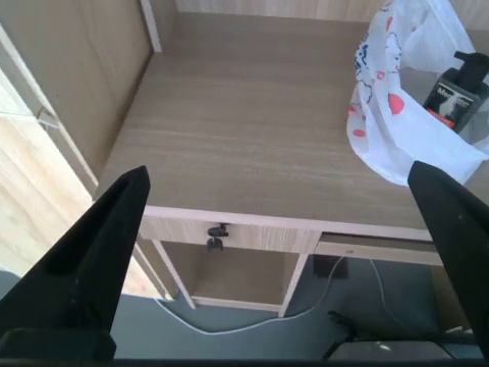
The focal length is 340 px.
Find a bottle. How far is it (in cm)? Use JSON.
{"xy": [460, 93], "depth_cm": 42.6}
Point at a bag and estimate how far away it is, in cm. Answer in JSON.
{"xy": [415, 37], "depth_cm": 55.7}
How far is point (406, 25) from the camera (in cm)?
55.6
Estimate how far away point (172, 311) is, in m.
1.03
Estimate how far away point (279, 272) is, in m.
0.98
